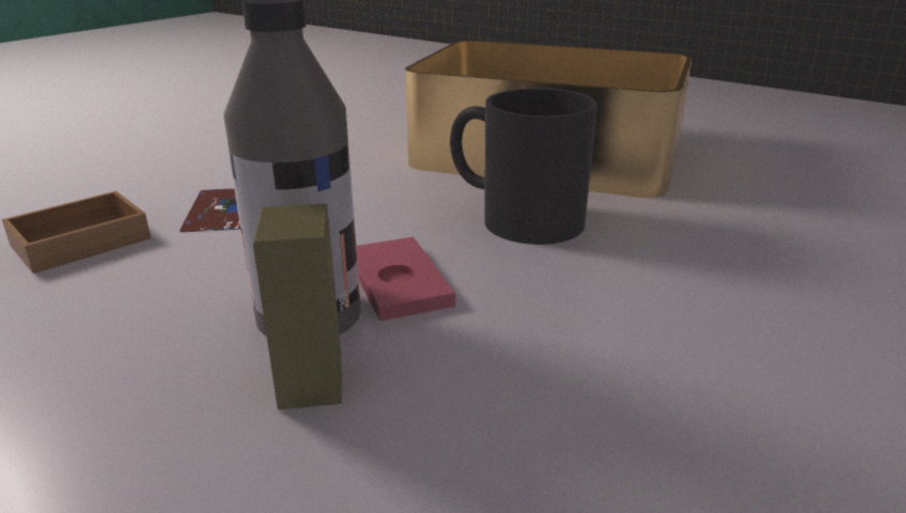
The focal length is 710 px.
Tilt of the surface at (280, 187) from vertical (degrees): 0°
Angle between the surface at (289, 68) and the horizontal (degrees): 63°
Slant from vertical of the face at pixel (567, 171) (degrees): 1°
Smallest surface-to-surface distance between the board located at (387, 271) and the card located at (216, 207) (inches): 4 in
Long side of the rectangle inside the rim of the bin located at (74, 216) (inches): 3 in
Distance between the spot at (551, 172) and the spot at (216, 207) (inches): 11 in
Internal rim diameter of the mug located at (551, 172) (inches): 3 in
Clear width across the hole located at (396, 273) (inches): 1 in
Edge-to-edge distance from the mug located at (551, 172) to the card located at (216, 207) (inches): 6 in
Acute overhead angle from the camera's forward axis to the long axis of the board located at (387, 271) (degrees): 20°
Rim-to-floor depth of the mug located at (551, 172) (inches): 4 in
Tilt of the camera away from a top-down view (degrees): 63°
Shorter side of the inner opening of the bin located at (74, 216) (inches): 2 in
